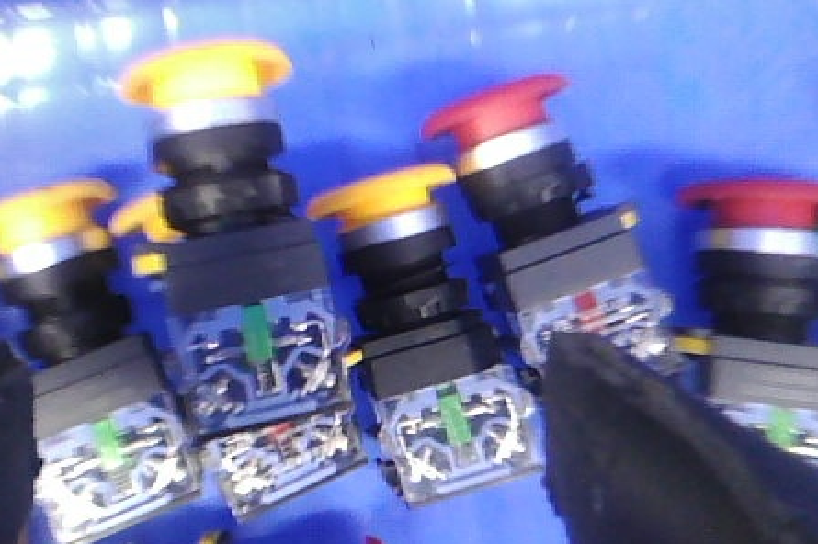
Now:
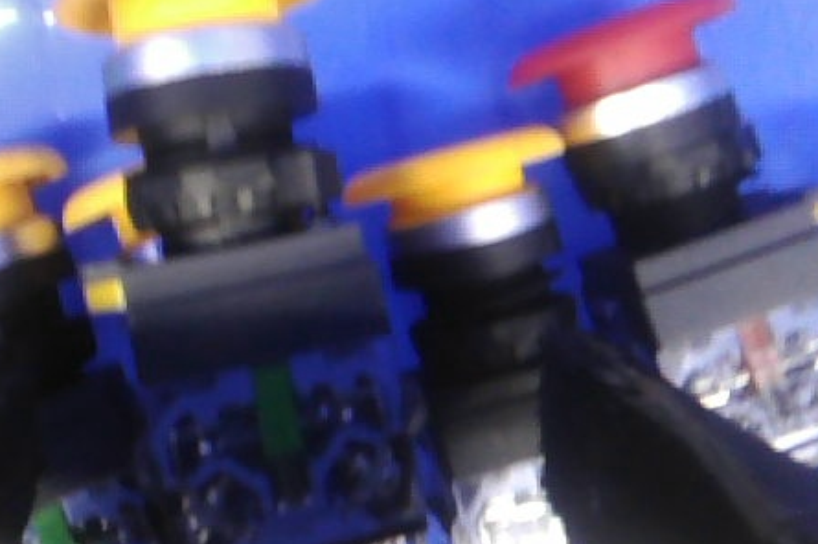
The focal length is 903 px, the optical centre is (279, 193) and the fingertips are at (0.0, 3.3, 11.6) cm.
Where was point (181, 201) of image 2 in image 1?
[196, 205]
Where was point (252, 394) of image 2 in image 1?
[241, 323]
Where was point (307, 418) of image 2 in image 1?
[275, 338]
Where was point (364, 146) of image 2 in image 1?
[326, 176]
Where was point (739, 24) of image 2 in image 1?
[585, 94]
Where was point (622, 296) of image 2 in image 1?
[496, 277]
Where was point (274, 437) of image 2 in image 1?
[254, 350]
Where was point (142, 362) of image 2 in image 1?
[173, 302]
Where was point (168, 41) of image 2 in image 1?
[187, 107]
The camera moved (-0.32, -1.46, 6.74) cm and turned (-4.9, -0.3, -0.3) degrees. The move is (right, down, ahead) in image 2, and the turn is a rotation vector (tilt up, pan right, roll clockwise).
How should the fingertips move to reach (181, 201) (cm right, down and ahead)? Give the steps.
In image 1: (196, 205)
Lens distortion: small
With the camera's turn undone = (196, 205) rotated by (4.9, 0.3, 0.3) degrees = (201, 127)
Shift in y = 127 - 201 = -74 px
Pixels from centre = 127 - 193 = -66 px
Depth = (focal length * move down - pixels from centre * move ahead) / shift = (903 * (-1.46) - (-66) * 6.74) / (-74) = (-1318.38 - (-444.84)) / (-74) = -873.54 / (-74) = 11.8 cm
Right of the camera = (x - centre x) * depth / focal length = (181 - 279) * 11.8 / 903 = -1.3 cm
Down from the camera = (y - centre y) * depth / focal length = (201 - 193) * 11.8 / 903 = 0.1 cm
From the fingertips = (right, down, depth) - fingertips = (-1.3, 0.1, 11.8) - (0.0, 3.3, 11.6) = (-1.3, -3.2, 0.2) cm
Between the fingers? no
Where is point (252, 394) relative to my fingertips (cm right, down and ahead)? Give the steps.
In image 1: (241, 323)
Lens distortion: small
With the camera's turn undone = (241, 323) rotated by (4.9, 0.3, 0.3) degrees = (246, 245)
Shift in y = 245 - 394 = -149 px
Pixels from centre = 245 - 193 = 52 px
Depth = (focal length * move down - pixels from centre * move ahead) / shift = (903 * (-1.46) - 52 * 6.74) / (-149) = (-1318.38 - 350.48) / (-149) = -1668.86 / (-149) = 11.2 cm
Right of the camera = (x - centre x) * depth / focal length = (252 - 279) * 11.2 / 903 = -0.3 cm
Down from the camera = (y - centre y) * depth / focal length = (394 - 193) * 11.2 / 903 = 2.5 cm
From the fingertips = (right, down, depth) - fingertips = (-0.3, 2.5, 11.2) - (0.0, 3.3, 11.6) = (-0.3, -0.8, -0.4) cm
Between the fingers? yes
